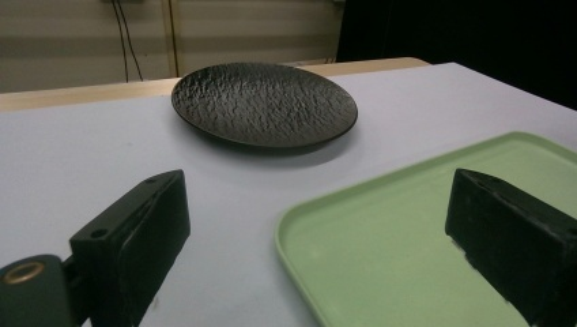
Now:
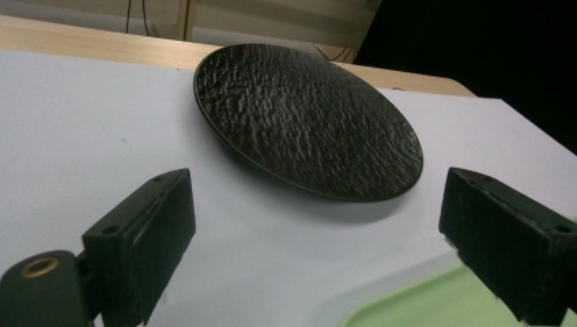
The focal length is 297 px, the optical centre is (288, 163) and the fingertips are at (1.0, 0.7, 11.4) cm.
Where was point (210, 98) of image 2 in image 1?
[185, 106]
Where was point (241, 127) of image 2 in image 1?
[210, 120]
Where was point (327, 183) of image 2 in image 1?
[276, 142]
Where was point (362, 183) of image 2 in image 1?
[305, 138]
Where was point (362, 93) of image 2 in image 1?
[310, 82]
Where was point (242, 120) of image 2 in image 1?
[211, 116]
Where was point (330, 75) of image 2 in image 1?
[282, 75]
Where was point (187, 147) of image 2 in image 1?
[174, 142]
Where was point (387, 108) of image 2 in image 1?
[331, 87]
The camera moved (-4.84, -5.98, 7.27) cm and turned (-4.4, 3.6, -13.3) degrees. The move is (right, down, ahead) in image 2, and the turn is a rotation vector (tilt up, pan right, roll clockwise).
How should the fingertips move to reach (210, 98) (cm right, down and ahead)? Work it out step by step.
Match in image 1: (185, 106)
Lens distortion: small
Without the rotation = (185, 106) rotated by (4.4, -3.6, 13.3) degrees = (181, 55)
Shift in y = 55 − 98 = -43 px
Pixels from centre = 55 − 163 = -108 px
Depth = (focal length × move down − pixels from centre × move ahead) ÷ shift = (297 × (-5.98) − (-108) × 7.27) ÷ (-43) = (-1776.06 − (-785.16)) ÷ (-43) = -990.9 ÷ (-43) = 23.0 cm
Right of the camera = (x − centre x) × depth ÷ focal length = (210 − 288) × 23.0 ÷ 297 = -6.0 cm
Down from the camera = (y − centre y) × depth ÷ focal length = (98 − 163) × 23.0 ÷ 297 = -5.0 cm
Offset = (right, down, depth) − fingertips = (-6.0, -5.0, 23.0) − (1.0, 0.7, 11.4) = (-7.0, -5.7, 11.6) cm
Between the fingers? no
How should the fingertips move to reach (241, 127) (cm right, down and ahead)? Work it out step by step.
Match in image 1: (210, 120)
Lens distortion: small
Without the rotation = (210, 120) rotated by (4.4, -3.6, 13.3) degrees = (204, 76)
Shift in y = 76 − 127 = -51 px
Pixels from centre = 76 − 163 = -87 px
Depth = (focal length × move down − pixels from centre × move ahead) ÷ shift = (297 × (-5.98) − (-87) × 7.27) ÷ (-51) = (-1776.06 − (-632.49)) ÷ (-51) = -1143.57 ÷ (-51) = 22.4 cm
Right of the camera = (x − centre x) × depth ÷ focal length = (241 − 288) × 22.4 ÷ 297 = -3.5 cm
Down from the camera = (y − centre y) × depth ÷ focal length = (127 − 163) × 22.4 ÷ 297 = -2.7 cm
Offset = (right, down, depth) − fingertips = (-3.5, -2.7, 22.4) − (1.0, 0.7, 11.4) = (-4.5, -3.4, 11.0) cm
Between the fingers? no
